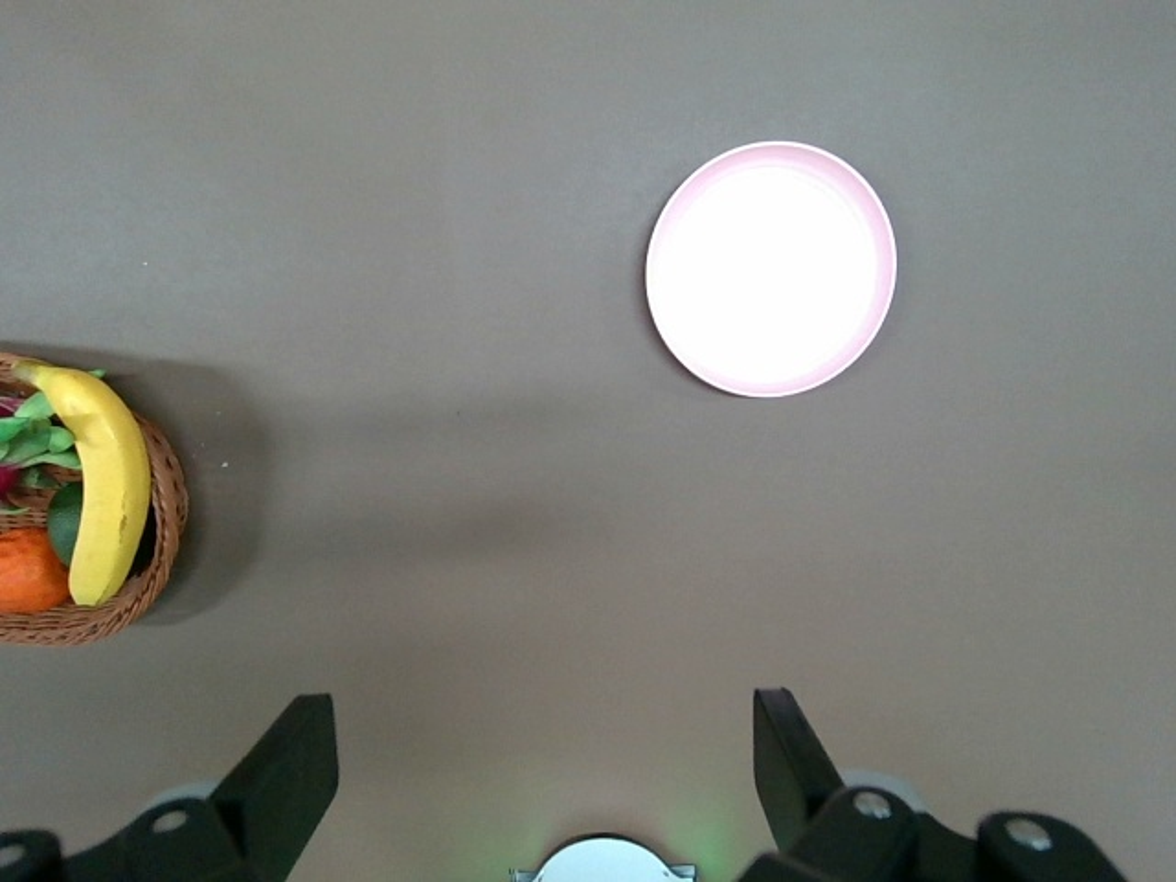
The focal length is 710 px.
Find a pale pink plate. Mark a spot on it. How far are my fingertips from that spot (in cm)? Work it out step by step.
Where the fingertips would meet: at (545, 702), depth ≈ 16.4 cm
Pale pink plate: at (770, 267), depth ≈ 57.5 cm
Ahead = object depth − fingertip depth = 57.5 − 16.4 = 41.1 cm
Right of the fingertips ≈ 15.6 cm
Down from the fingertips ≈ -20.3 cm
Distance = √(ahead² + right² + down²) = √(41.1² + 15.6² + (-20.3)²) = 48.4 cm
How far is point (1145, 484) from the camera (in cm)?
61.3
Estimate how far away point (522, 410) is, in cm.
61.0
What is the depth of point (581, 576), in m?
0.641
